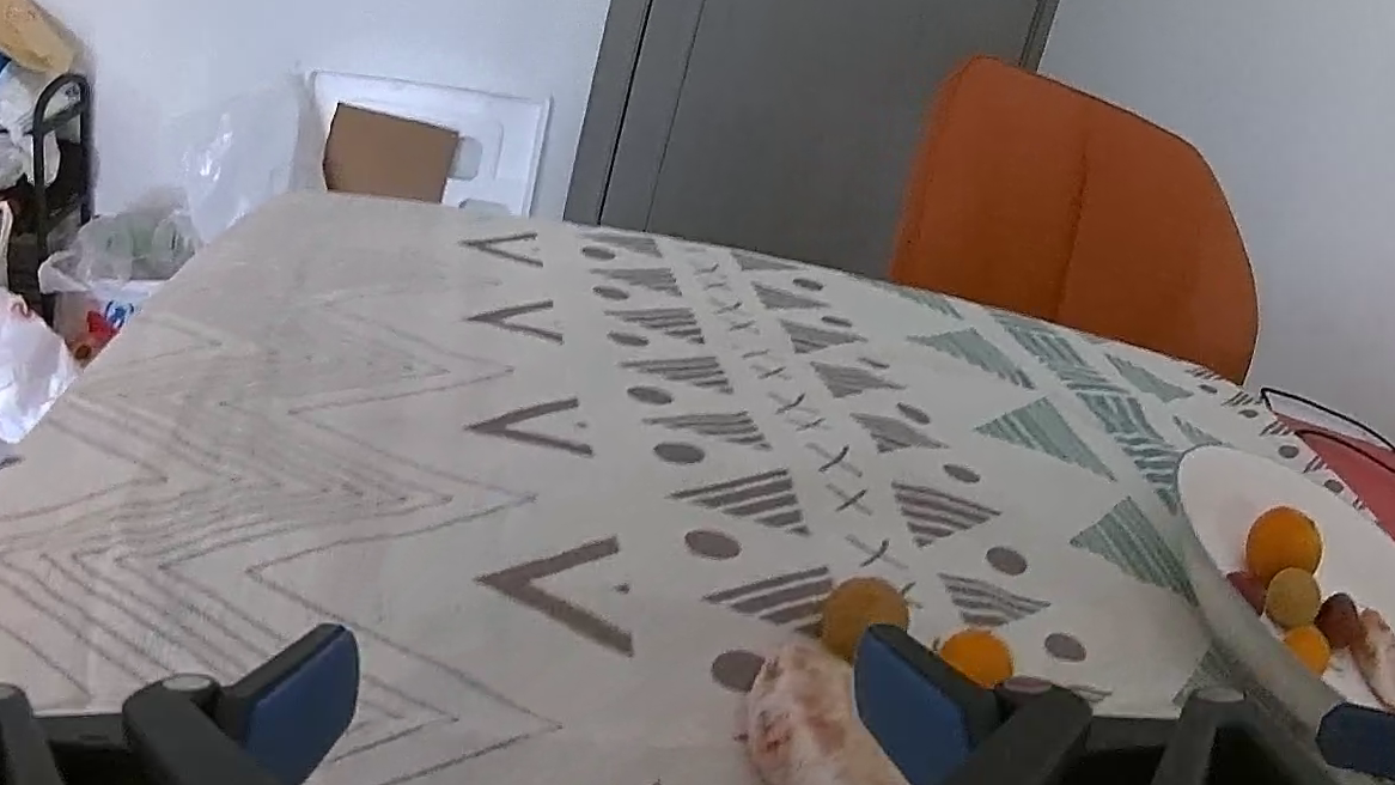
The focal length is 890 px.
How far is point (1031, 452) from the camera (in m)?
0.390
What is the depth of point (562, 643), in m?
0.236
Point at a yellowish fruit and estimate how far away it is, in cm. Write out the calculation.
Location: (862, 601)
Edge pixels: (821, 637), (896, 589)
Size in pixels = sqrt((896 - 821)**2 + (637 - 589)**2) = 89 px
True size ~ 2.7 cm
Distance = focal length * true size / size in pixels = 890 * 2.7 / 89 = 27.0 cm
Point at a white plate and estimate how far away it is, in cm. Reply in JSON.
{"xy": [1228, 487], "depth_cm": 35.4}
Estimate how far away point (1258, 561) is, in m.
0.331
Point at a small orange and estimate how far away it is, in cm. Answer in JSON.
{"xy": [1280, 542], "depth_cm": 32.1}
